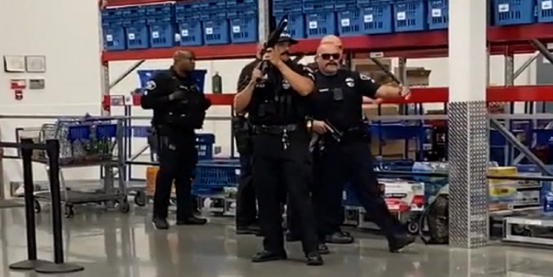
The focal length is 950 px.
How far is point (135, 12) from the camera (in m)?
11.484
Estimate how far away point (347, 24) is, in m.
9.031
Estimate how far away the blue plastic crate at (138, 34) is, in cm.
1152.3
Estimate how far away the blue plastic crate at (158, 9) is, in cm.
1107.8
